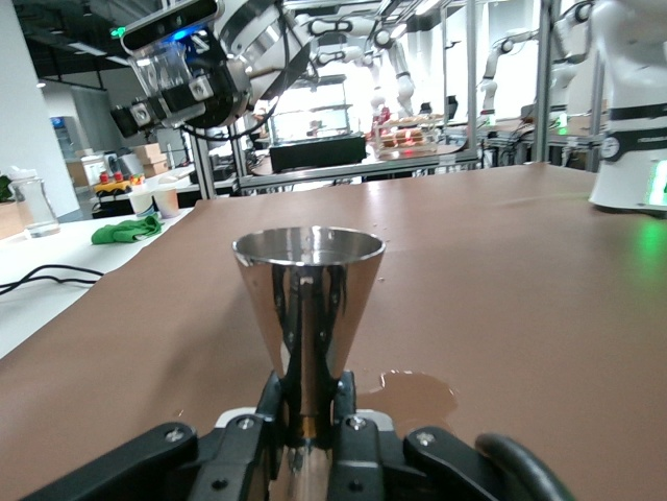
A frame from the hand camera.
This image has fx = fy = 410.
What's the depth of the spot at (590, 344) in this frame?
14.8 in
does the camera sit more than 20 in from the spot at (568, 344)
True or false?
false
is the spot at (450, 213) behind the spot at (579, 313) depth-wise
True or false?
true
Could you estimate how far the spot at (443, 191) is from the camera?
44.3 in
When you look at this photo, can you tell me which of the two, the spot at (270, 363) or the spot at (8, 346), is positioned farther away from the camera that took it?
the spot at (8, 346)
